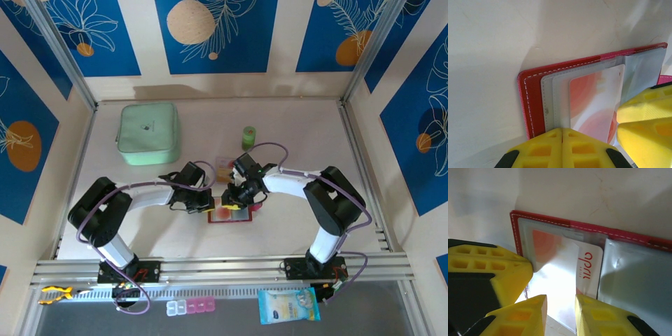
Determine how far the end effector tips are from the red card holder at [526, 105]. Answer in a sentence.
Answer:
Right now, the red card holder at [526, 105] is 3.6 cm from the gripper tips.
